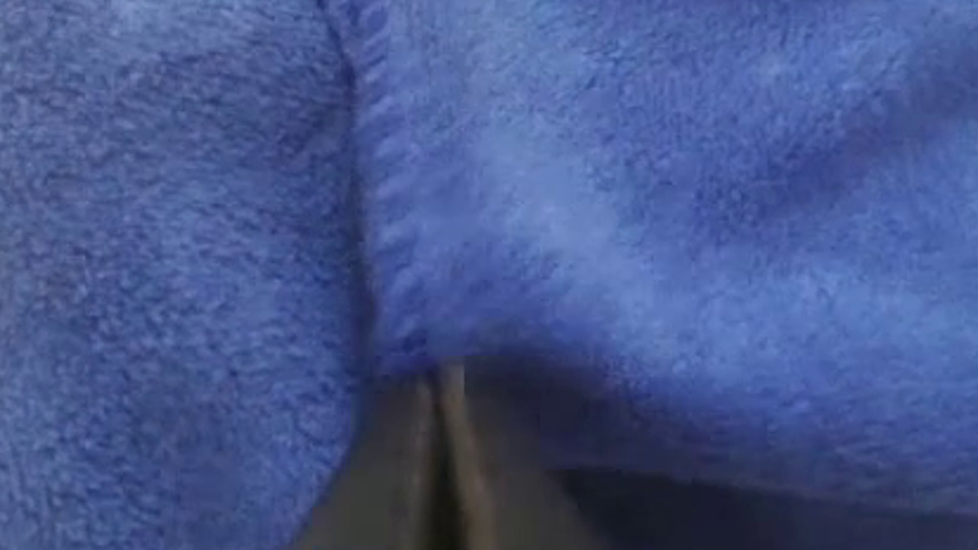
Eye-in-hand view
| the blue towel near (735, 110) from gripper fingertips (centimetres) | 5.4 |
